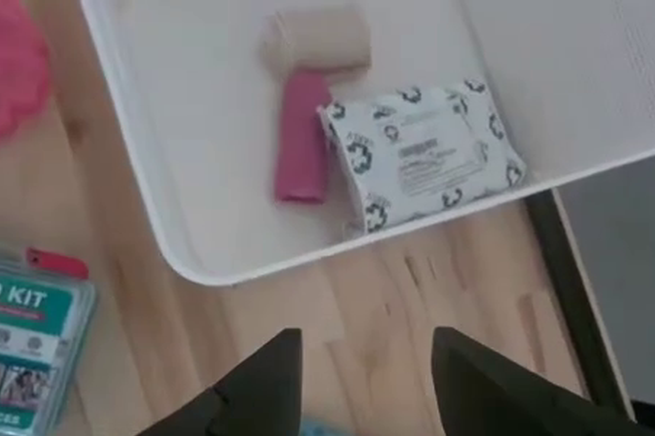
Moving the beige roll located at (317, 37) toward the white black-patterned pouch located at (423, 146): is that a move to the left or to the right in this view?
Right
Is the width of the white black-patterned pouch located at (423, 146) small enough for fingers that open to 0.2 m? Write 1 for yes and 0 for no.
1
Using the beige roll located at (317, 37) as the origin, is the white black-patterned pouch located at (423, 146) up or down along the image's vertical axis?
Down
